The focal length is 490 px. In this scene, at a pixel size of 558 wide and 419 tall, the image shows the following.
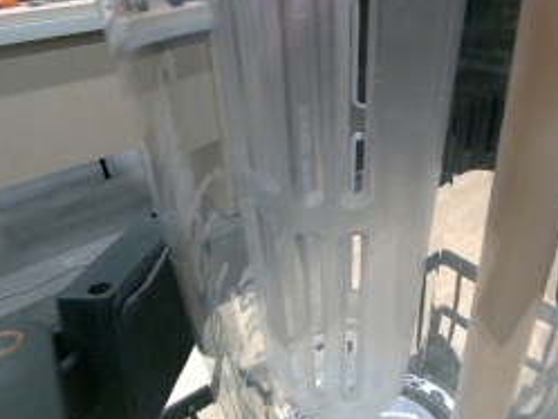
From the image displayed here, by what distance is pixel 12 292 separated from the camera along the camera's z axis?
157.9cm

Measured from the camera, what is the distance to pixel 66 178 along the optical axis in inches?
88.15

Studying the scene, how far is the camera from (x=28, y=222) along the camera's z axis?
193.8cm

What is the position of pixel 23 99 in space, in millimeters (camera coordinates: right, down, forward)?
(-672, -295, 1377)

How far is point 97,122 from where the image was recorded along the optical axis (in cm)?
150.2

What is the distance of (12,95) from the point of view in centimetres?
136.0

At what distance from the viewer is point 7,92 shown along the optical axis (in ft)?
4.435

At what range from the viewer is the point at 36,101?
1.395m

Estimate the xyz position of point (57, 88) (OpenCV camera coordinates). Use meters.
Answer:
(-0.598, -0.333, 1.401)

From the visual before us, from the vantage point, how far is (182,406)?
0.202 meters

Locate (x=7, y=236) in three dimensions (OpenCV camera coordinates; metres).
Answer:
(-0.951, 0.092, 1.866)

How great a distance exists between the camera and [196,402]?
203mm
